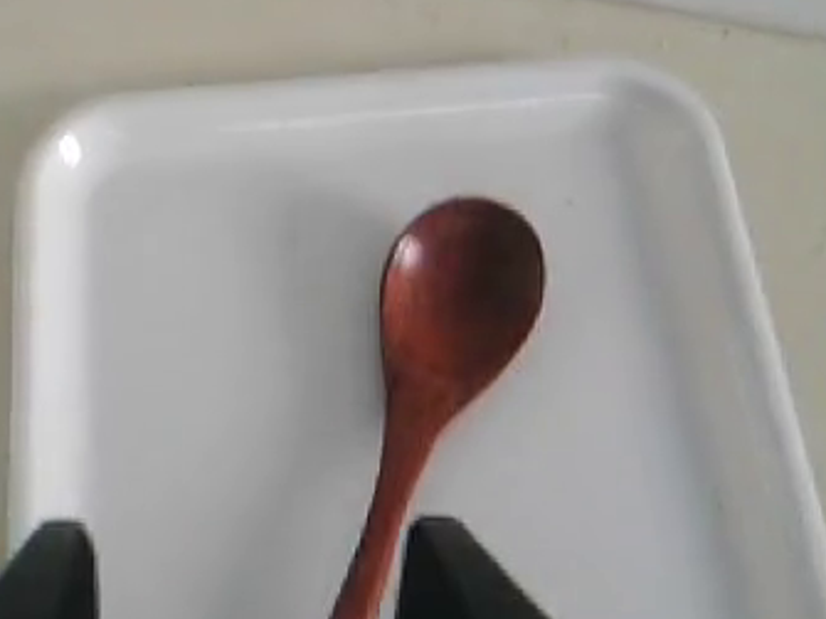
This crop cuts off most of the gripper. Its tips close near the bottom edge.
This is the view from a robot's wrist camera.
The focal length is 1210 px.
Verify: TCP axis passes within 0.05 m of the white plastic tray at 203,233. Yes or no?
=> Yes.
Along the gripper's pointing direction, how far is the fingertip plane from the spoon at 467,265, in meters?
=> Approximately 0.203 m.
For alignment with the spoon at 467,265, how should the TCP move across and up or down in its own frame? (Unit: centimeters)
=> 5.9 cm right and 3.7 cm down.
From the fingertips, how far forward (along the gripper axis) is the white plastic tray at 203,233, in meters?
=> Approximately 0.225 m.
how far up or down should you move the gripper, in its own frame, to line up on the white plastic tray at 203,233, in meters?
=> 0.035 m down.
